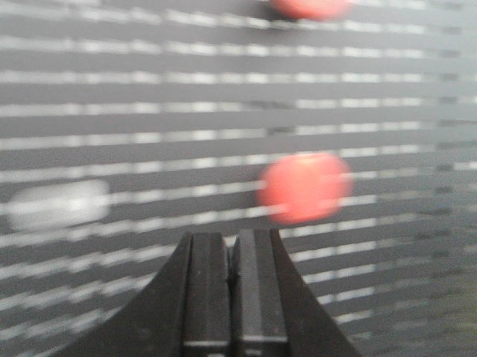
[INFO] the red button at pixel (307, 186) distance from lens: 20.4 centimeters
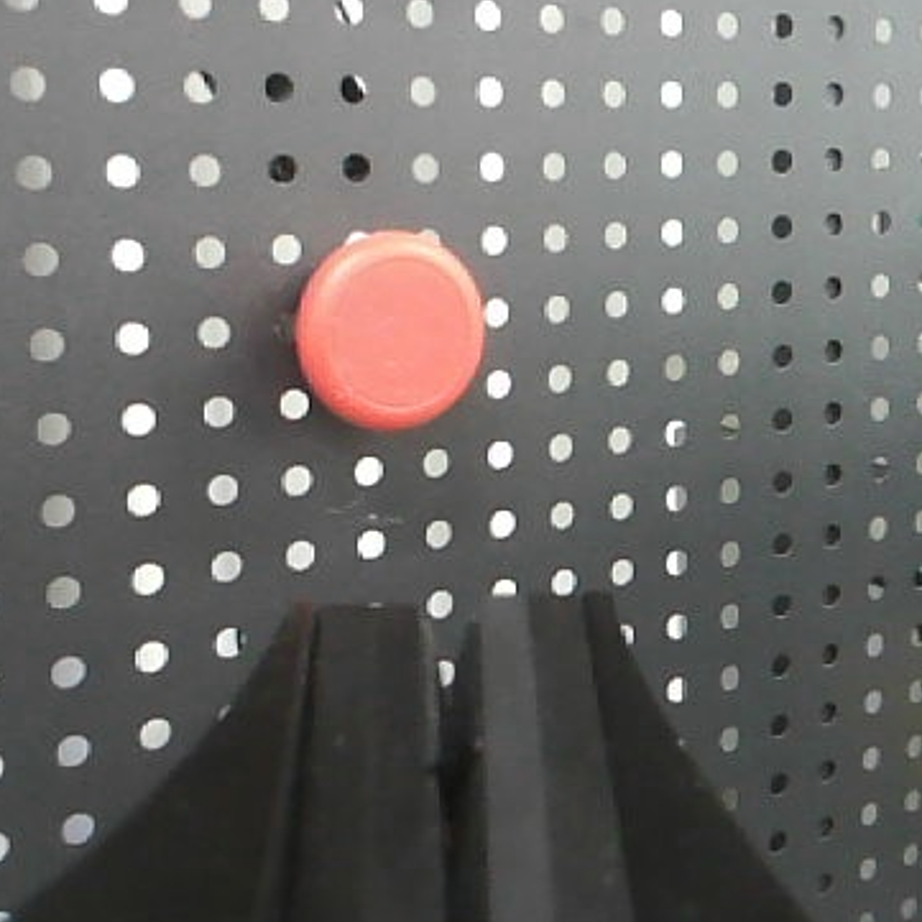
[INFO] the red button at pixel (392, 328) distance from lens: 24.9 centimeters
